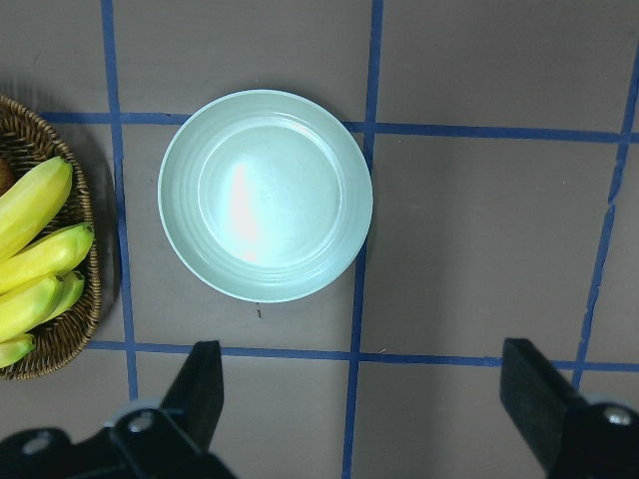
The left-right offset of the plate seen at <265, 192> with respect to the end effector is 3 in to the left.
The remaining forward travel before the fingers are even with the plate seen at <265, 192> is 12 in.
